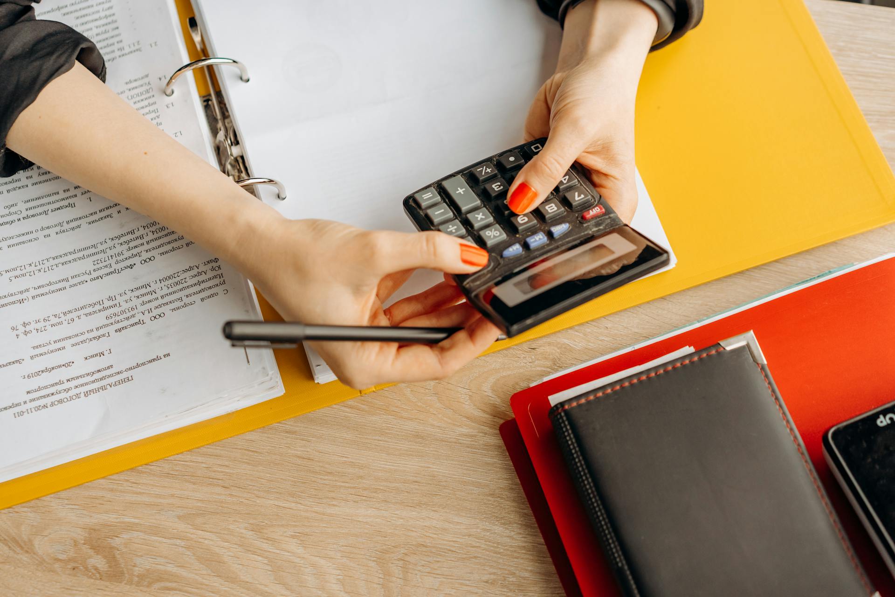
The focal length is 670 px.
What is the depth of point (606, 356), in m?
0.462
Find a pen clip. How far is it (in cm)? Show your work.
Pixel: (261, 343)
Opposite edges: (230, 343), (297, 345)
Size in pixels = √((297 − 230)² + (345 − 343)²) = 67 px
True size ≈ 3.5 cm
Distance from the camera = focal length × true size / size in pixels = 670 × 3.5 / 67 = 35.0 cm
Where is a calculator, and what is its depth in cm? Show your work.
Pixel: (533, 241)
Opposite edges: (405, 198), (642, 276)
Size in pixels = √((642 − 405)² + (276 − 198)²) = 250 px
True size ≈ 15.2 cm
Distance from the camera = focal length × true size / size in pixels = 670 × 15.2 / 250 = 40.7 cm
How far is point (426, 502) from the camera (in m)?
0.442
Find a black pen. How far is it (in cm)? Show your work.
Pixel: (326, 332)
Opposite edges: (223, 332), (462, 329)
Size in pixels = √((462 − 223)² + (332 − 329)²) = 239 px
True size ≈ 11.7 cm
Distance from the camera = focal length × true size / size in pixels = 670 × 11.7 / 239 = 32.8 cm
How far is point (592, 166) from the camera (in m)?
0.467
